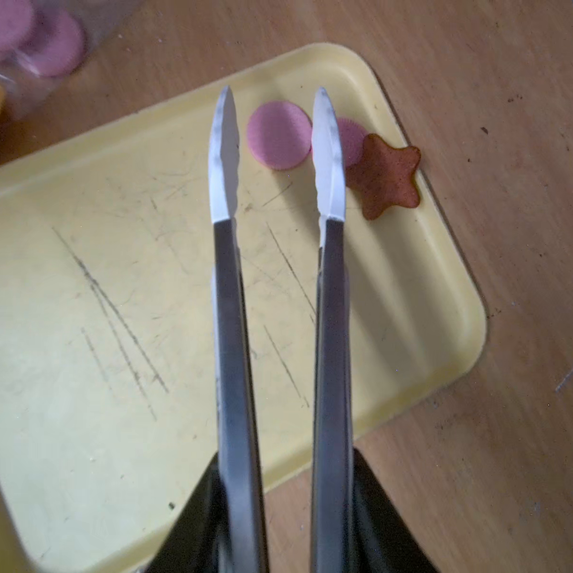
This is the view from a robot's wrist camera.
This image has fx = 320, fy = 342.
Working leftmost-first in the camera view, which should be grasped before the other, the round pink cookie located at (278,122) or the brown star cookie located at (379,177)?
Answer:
the round pink cookie
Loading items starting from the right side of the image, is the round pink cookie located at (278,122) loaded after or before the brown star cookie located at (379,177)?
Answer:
after
